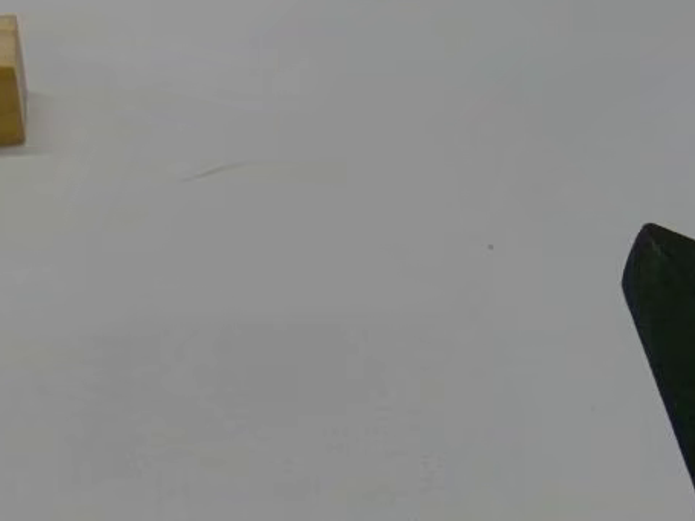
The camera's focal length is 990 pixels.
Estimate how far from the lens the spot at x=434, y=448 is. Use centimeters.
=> About 20.8cm.
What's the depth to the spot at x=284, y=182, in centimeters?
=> About 26.7cm.
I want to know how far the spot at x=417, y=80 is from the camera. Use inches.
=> About 12.3in.
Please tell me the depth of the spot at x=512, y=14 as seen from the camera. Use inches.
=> About 13.8in.
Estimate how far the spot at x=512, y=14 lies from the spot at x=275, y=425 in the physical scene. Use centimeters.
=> About 19.6cm.
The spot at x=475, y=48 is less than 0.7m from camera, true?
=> Yes.
